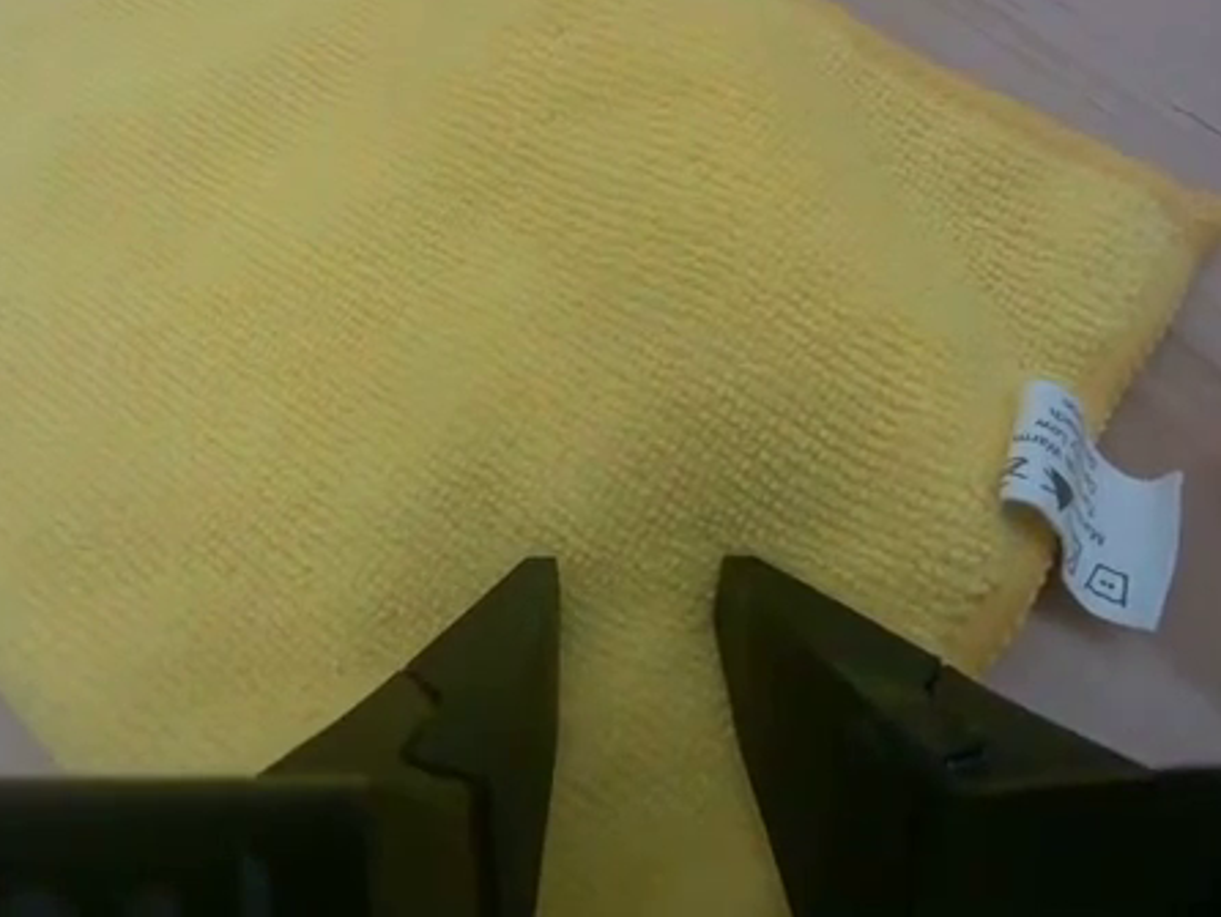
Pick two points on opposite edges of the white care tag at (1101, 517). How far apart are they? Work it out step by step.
Real span: about 2.5 cm
Opposite edges: (1011, 450), (1173, 572)
Apparent span = sqrt((1173 - 1011)^2 + (572 - 450)^2) = 203 px
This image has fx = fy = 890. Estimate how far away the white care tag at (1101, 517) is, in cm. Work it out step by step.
Depth = focal length * real span / apparent span = 890 * 2.5 / 203 = 11.0 cm
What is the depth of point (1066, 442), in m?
0.106
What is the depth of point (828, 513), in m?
0.107
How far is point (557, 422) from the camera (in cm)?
11.6
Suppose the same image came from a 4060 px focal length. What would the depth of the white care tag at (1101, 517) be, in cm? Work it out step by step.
Depth = focal length * real span / apparent span = 4060 * 2.5 / 203 = 50.0 cm
